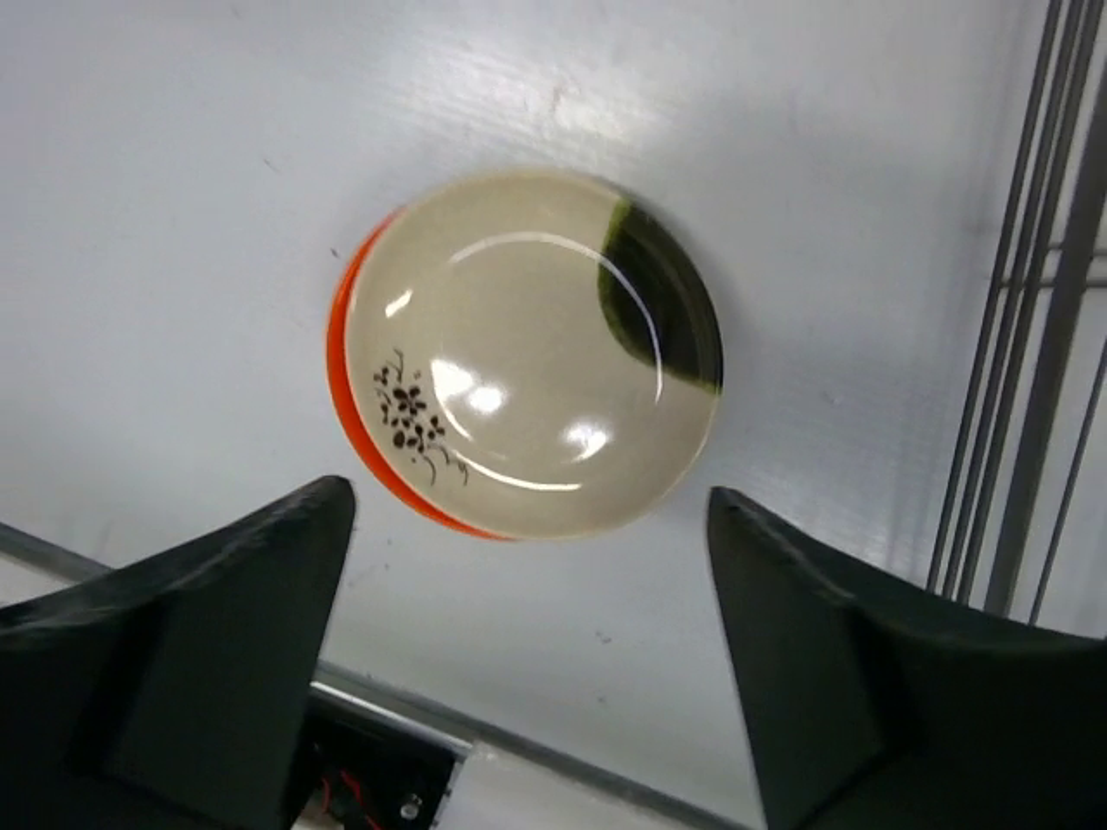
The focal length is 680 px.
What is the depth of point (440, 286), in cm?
29.1
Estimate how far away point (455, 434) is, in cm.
30.7
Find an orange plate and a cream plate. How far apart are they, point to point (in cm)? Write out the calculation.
Orange plate: pixel (336, 329), depth ≈ 28.8 cm
Cream plate: pixel (537, 353), depth ≈ 29.5 cm
Difference in the image plane ≈ 8.6 cm
Depth difference = 29.5 - 28.8 = 0.7 cm
Total distance = sqrt(difference in the image plane^2 + depth difference^2) = sqrt(8.6^2 + 0.7^2) = 8.6 cm
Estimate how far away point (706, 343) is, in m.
0.275
